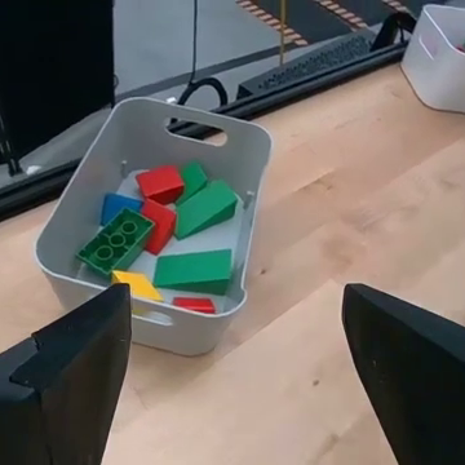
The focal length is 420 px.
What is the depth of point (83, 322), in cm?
8.3
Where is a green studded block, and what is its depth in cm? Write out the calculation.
Pixel: (114, 247)
Endpoints: (93, 269), (146, 218)
Size in the image = √((146 − 93)² + (269 − 218)²) = 74 px
Physical size ≈ 6.5 cm
Distance = focal length × physical size / size in the image = 420 × 6.5 / 74 = 36.9 cm
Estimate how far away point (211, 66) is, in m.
2.191
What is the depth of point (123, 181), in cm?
41.1
